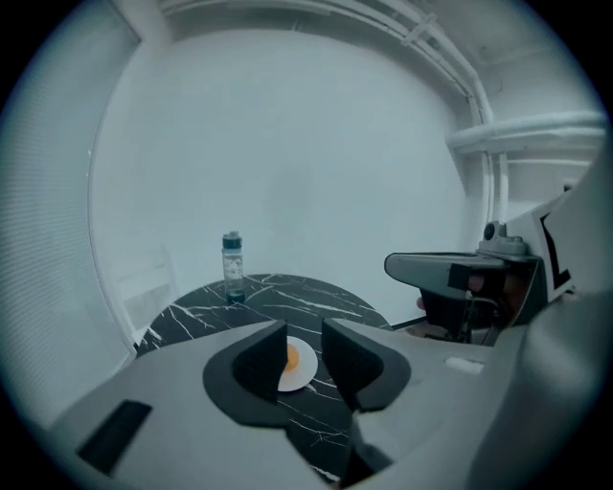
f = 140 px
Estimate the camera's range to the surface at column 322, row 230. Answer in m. 0.894 m.
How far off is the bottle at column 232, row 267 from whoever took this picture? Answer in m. 0.493 m.
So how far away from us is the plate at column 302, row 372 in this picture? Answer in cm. 26.0 cm.
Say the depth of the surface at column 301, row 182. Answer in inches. 31.9 in.
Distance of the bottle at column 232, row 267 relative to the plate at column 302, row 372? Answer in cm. 40.3 cm.
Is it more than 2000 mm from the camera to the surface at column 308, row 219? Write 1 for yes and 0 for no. 0
